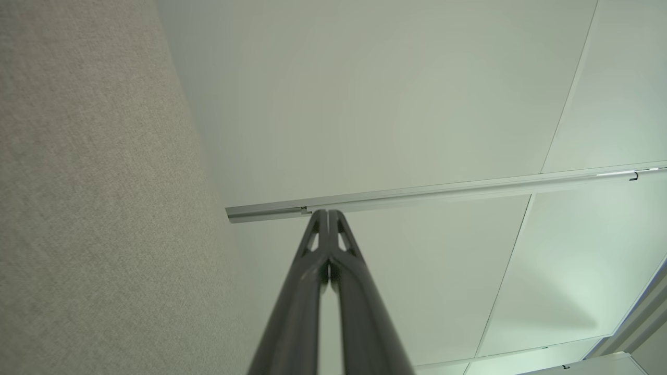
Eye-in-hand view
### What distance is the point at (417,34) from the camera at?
22.6 inches

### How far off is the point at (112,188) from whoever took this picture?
7.7 inches

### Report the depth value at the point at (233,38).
22.0 inches

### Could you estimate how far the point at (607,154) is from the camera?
29.2 inches

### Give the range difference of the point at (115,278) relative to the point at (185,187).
-4.9 inches

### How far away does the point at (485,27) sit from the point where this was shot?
22.1 inches

